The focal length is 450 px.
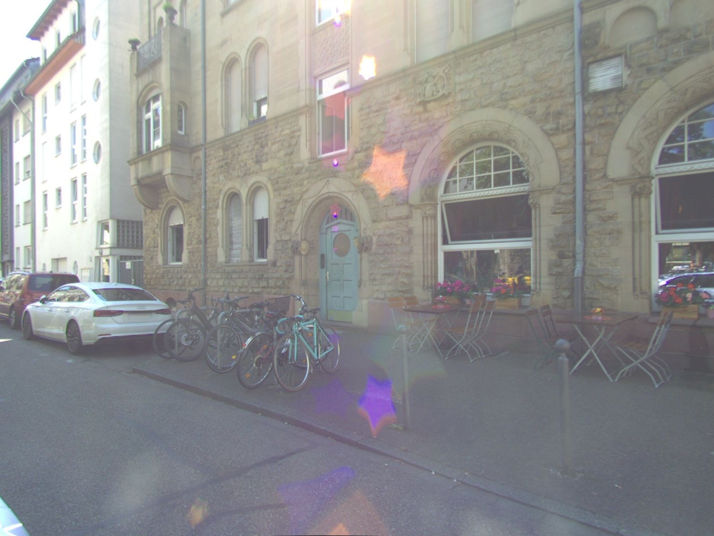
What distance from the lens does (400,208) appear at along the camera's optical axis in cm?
908

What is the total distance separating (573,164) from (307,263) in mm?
6199

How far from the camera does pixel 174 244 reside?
16177 millimetres

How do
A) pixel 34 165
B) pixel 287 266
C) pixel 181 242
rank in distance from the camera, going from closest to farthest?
pixel 287 266 → pixel 181 242 → pixel 34 165

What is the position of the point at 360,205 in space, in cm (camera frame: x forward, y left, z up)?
(982, -7, 134)

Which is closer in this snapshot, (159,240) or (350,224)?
(350,224)

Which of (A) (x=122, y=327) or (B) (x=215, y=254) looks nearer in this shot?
(A) (x=122, y=327)

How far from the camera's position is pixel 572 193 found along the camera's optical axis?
7.09 m

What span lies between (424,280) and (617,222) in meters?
3.34

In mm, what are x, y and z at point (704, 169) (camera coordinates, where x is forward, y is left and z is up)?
(6406, -4746, 1314)

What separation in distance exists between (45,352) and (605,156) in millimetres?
10865

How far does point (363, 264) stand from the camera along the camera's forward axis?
32.0 ft

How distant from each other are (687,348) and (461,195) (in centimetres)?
416

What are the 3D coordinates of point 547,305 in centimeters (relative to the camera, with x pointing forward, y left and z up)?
(737, -305, -59)

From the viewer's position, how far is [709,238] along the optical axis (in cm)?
635

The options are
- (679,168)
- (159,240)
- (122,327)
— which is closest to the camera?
(679,168)

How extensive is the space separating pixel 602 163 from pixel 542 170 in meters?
0.84

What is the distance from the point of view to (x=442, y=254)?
29.2ft

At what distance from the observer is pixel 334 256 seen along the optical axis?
35.9 feet

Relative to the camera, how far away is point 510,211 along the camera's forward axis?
45.3ft

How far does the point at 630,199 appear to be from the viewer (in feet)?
21.7

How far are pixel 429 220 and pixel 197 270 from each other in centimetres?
844

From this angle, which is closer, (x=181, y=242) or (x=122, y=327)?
(x=122, y=327)
